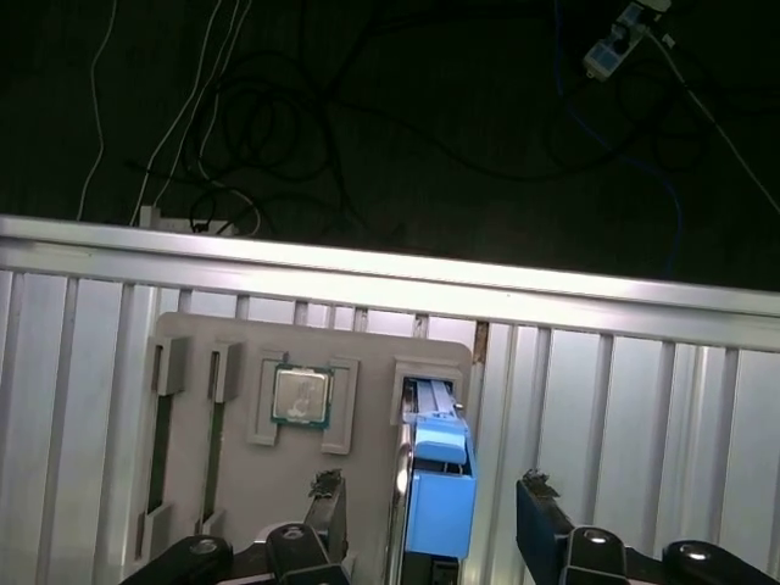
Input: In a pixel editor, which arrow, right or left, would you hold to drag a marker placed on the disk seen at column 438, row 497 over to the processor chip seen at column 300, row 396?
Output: left
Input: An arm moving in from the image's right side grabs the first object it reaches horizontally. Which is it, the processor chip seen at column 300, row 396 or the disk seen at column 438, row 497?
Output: the disk
